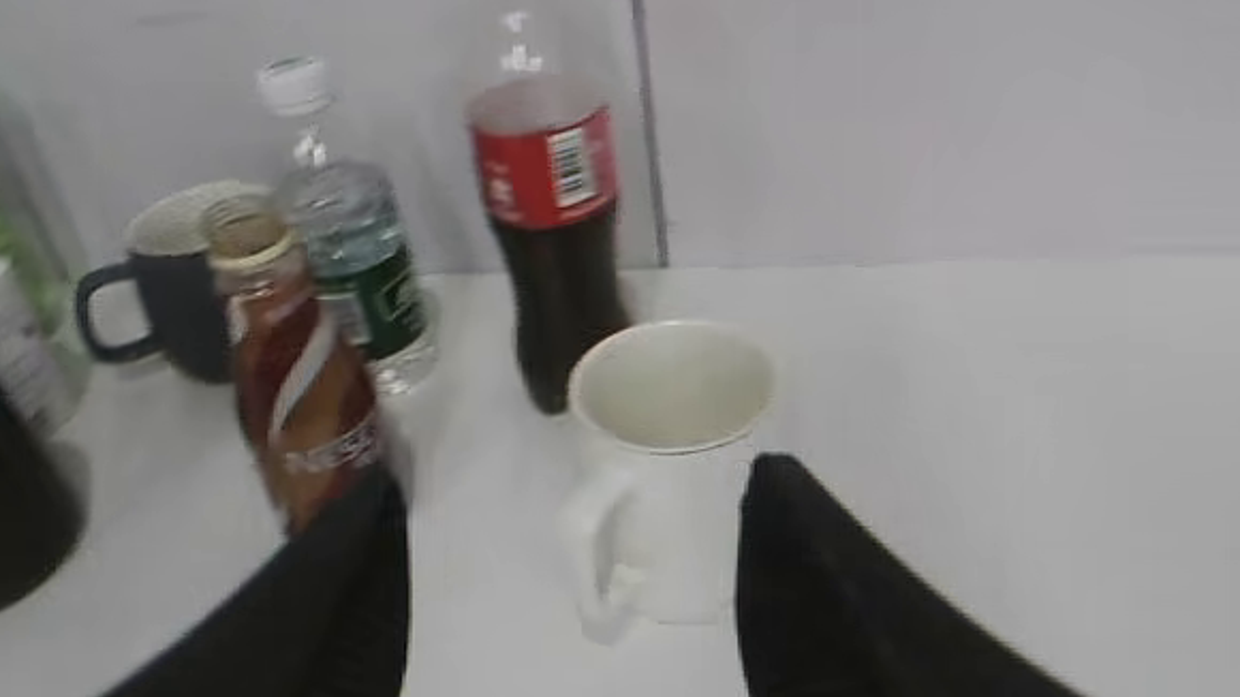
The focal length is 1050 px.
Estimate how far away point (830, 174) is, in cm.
56.8
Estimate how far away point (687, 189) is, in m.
0.590
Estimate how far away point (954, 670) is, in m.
0.078
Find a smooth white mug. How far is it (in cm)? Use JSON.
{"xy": [668, 469], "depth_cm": 36.4}
